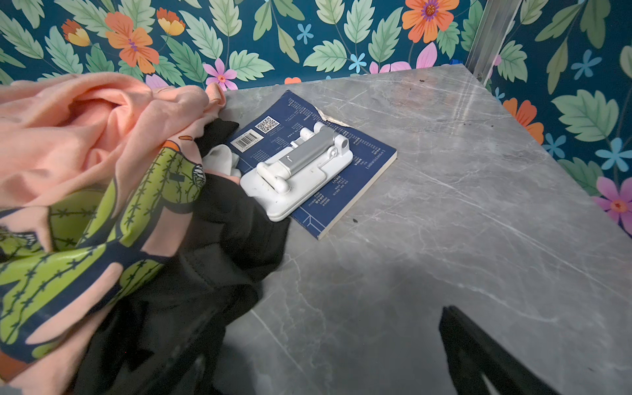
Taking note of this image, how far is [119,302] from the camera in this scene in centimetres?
13.9

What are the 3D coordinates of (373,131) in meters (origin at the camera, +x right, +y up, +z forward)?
(0.056, 0.072, 0.289)

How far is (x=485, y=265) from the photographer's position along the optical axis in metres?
0.175

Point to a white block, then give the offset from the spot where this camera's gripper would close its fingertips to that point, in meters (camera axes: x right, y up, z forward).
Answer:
(297, 178), offset (-0.030, 0.062, 0.118)

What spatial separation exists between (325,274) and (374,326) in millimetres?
50

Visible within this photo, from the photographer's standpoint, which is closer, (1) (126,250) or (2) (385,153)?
(1) (126,250)

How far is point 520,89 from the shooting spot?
0.344 metres

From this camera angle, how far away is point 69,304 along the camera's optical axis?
4.35 inches

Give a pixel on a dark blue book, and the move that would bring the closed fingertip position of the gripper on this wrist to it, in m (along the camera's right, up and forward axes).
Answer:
(355, 178), offset (0.028, 0.062, 0.134)

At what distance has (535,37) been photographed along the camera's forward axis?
1.026ft

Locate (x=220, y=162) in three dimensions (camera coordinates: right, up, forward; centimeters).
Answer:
(-11.6, 2.8, 23.3)

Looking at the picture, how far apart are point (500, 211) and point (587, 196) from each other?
0.084 meters

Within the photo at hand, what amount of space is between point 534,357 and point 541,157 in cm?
19.4

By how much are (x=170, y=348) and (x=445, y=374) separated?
0.499 ft

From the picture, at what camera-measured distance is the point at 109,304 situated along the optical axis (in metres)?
0.129

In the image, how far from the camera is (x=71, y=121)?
162mm

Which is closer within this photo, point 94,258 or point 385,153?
point 94,258

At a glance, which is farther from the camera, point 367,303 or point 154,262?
point 367,303

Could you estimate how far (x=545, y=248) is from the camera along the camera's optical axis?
0.589ft
